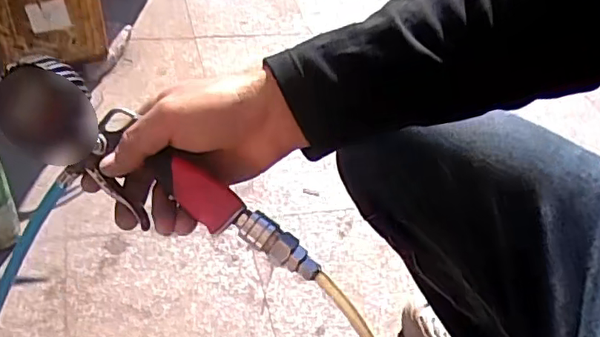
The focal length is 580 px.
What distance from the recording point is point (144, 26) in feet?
4.398

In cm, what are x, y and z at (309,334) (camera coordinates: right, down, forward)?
(1.4, 25.1, 86.3)

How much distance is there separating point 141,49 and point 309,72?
0.976 metres

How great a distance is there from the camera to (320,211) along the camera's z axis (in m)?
1.050

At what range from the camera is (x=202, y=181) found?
0.394m

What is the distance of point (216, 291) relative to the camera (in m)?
0.886

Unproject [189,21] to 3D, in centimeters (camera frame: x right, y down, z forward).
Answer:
(-26.7, -35.4, 138.9)

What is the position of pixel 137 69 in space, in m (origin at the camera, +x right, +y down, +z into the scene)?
(-0.350, -0.214, 1.232)

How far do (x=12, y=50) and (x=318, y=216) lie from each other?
0.654m

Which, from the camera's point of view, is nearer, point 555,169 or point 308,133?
point 308,133

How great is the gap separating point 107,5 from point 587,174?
132.6cm

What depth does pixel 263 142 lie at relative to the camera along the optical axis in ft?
1.333

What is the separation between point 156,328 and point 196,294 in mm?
83

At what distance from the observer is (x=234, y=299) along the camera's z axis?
882 mm

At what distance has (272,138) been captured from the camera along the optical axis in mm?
406

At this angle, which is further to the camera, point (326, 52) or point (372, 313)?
point (372, 313)

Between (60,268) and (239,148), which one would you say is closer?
(239,148)

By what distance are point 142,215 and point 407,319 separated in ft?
1.812

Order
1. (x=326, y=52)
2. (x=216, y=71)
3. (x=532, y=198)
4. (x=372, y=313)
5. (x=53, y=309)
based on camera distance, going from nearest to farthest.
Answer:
1. (x=326, y=52)
2. (x=532, y=198)
3. (x=53, y=309)
4. (x=372, y=313)
5. (x=216, y=71)

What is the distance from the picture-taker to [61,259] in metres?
0.877

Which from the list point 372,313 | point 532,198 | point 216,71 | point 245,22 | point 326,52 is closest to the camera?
point 326,52

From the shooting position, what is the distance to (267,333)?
33.46 inches

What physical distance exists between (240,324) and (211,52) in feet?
2.310
